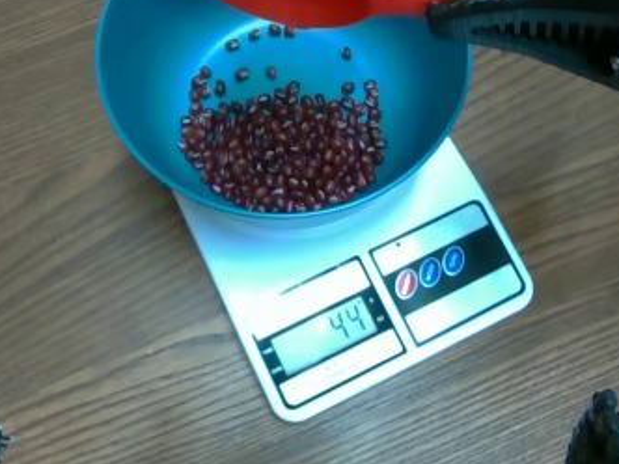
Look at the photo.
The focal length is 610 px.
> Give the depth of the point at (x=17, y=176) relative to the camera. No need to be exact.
36 cm.
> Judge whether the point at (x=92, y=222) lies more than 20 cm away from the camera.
Yes.
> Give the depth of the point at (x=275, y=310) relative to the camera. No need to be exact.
31 cm.
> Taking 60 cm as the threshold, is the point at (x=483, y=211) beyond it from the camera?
No.
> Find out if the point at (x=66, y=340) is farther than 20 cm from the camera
Yes.
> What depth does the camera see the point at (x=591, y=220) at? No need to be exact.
35 cm.
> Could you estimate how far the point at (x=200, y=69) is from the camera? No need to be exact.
33 cm.
